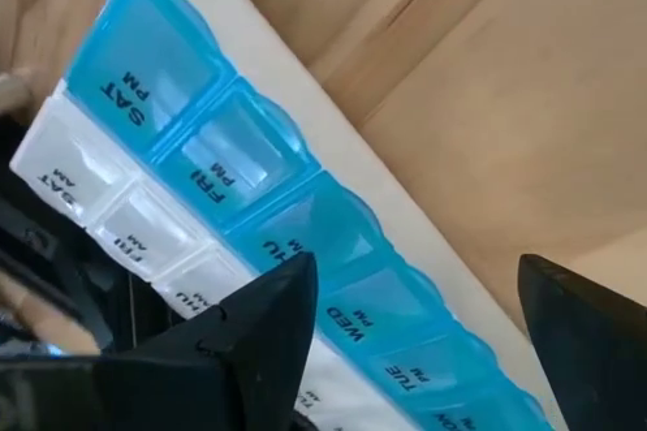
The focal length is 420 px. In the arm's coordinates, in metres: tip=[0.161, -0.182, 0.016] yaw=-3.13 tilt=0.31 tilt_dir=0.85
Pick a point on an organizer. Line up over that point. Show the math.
Organizer: pixel (165, 156)
Going straight down, the gripper lands at: (434, 229)
Error right in the picture ≈ -0.068 m
Error up in the picture ≈ 0.028 m
Picture right, in the arm's axes = (cos(yaw), sin(yaw)) = (cos(-3.13), sin(-3.13)) = (-1.000, -0.012)
Picture up, in the arm's axes = (-sin(yaw), cos(yaw)) = (0.012, -1.000)
Move = error right · picture right + error up · picture up = -0.068 · (-1.000, -0.012) + 0.028 · (0.012, -1.000) = (0.068, -0.027) m
Target = tip + move = (0.161, -0.182) + (0.068, -0.027) = (0.229, -0.209) m
Length of the move = √(0.068² + (-0.027)²) = 0.073 m
Lined up before the move (within 0.02 m)? 0.073 ≥ 0.02, so no
